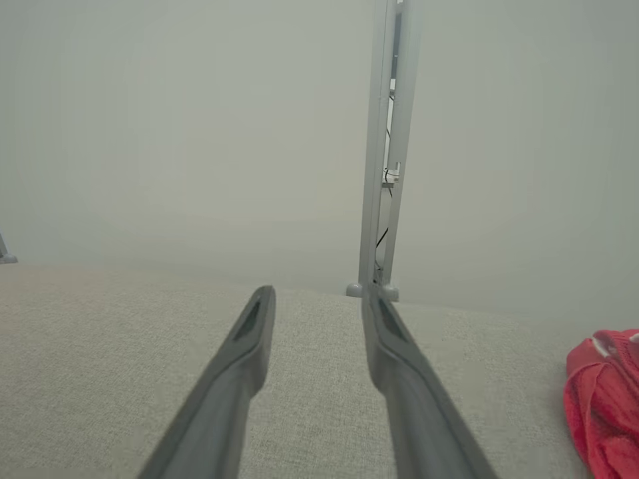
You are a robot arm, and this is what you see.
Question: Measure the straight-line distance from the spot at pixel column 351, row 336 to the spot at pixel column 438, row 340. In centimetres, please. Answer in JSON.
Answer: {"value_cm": 9.0}

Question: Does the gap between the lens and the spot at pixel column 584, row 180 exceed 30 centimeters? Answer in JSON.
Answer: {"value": true}

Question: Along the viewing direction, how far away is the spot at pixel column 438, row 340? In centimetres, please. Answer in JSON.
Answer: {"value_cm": 33.3}

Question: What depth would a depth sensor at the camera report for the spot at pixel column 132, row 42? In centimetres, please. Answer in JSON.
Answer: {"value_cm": 63.3}

